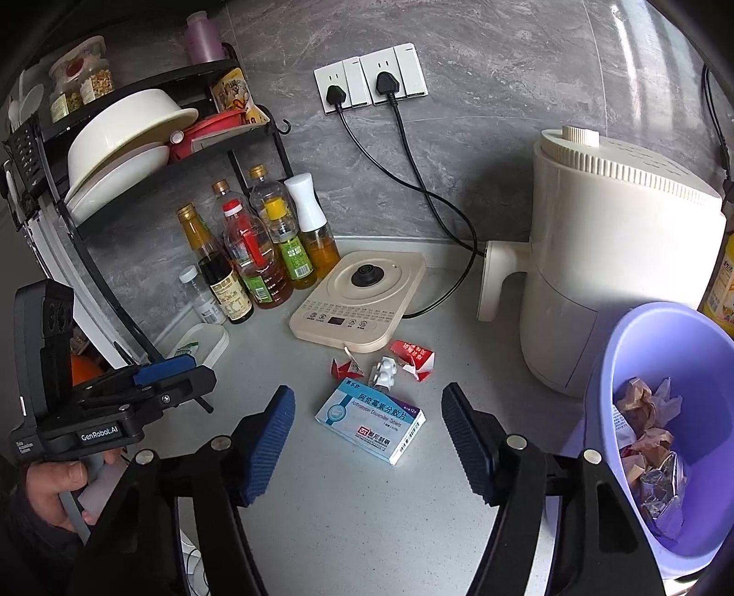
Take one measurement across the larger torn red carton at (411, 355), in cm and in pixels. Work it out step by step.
True size ~ 6.1 cm
Endpoints: (394, 341), (431, 371)
Size in pixels = sqrt((431 - 394)**2 + (371 - 341)**2) = 48 px
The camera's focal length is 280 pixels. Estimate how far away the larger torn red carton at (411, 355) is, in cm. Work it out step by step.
Distance = focal length * true size / size in pixels = 280 * 6.1 / 48 = 35.6 cm
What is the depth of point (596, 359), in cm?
12.9
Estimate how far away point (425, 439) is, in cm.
27.8
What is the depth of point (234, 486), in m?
0.061
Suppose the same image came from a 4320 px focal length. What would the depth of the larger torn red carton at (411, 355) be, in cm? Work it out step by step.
Distance = focal length * true size / size in pixels = 4320 * 6.1 / 48 = 549.0 cm
